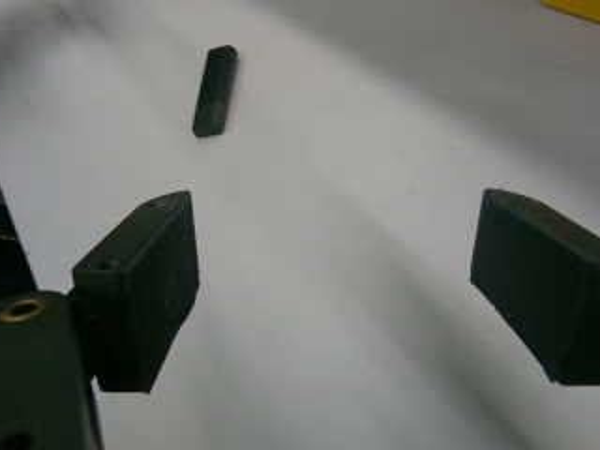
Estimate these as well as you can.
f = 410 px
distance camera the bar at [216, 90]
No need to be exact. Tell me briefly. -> It's 9 inches away.
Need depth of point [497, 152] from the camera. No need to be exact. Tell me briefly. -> 6 inches from the camera.
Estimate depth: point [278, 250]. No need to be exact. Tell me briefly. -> Roughly 7 inches.
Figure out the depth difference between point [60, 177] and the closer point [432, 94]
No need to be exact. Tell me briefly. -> Roughly 2 inches farther from the camera.
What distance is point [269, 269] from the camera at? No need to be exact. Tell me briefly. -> It's about 7 inches away.
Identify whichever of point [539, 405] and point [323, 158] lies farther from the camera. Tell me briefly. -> Point [323, 158] is farther.
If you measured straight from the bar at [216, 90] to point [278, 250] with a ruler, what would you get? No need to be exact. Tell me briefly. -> That's roughly 4 inches.
